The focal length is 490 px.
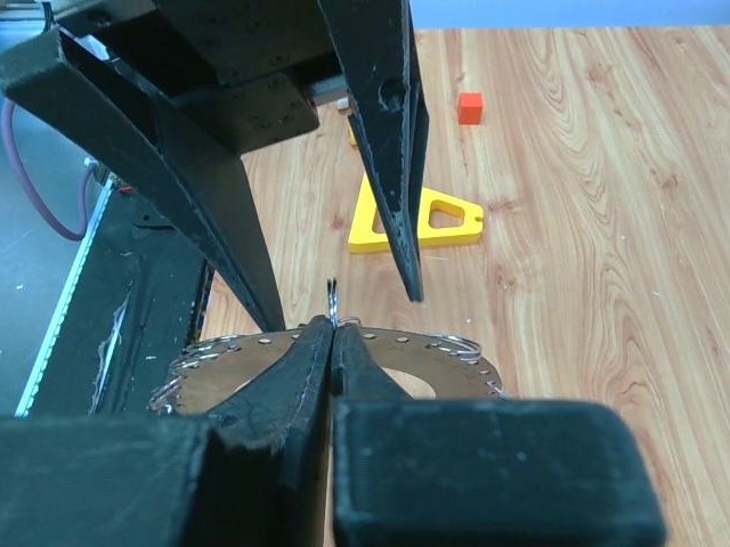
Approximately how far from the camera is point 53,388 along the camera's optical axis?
40.2cm

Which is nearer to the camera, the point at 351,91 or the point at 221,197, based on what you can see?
the point at 351,91

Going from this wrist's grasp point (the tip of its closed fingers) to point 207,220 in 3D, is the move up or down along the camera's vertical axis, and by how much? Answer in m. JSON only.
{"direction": "up", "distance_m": 0.035}

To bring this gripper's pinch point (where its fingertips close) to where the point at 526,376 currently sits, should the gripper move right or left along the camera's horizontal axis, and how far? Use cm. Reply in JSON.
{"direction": "right", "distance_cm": 14.2}

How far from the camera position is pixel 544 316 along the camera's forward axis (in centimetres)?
43.7

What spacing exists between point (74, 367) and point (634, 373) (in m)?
0.472

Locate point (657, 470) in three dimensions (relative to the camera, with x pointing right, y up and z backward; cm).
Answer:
(21.8, -14.7, -36.7)

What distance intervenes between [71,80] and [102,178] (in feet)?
1.536

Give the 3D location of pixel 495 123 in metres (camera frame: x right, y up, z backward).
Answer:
(0.152, 0.175, -0.571)

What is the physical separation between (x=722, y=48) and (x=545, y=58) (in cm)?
23.3

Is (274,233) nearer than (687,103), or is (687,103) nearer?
(274,233)

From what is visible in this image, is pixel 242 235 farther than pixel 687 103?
No

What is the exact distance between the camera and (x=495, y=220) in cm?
49.5

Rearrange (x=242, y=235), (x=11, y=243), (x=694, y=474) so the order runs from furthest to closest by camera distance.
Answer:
(x=11, y=243) > (x=694, y=474) > (x=242, y=235)

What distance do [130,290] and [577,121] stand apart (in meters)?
0.520

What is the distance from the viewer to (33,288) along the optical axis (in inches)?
17.94

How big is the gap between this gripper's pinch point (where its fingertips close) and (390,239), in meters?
0.038

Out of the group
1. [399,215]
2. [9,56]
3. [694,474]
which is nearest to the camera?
[9,56]

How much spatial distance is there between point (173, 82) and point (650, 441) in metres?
0.406

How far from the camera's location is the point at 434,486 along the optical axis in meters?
0.031

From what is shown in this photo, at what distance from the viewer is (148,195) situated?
15.3 cm

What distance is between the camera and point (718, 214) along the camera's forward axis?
1.627ft

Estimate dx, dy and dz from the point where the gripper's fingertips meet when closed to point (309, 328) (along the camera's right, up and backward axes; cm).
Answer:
(-0.6, 0.2, 1.2)

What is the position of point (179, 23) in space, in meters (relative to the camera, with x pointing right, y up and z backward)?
(-0.049, 0.066, -0.127)

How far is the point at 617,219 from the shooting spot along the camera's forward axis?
0.494 m

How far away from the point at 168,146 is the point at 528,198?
0.432m

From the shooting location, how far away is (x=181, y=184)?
0.151 meters
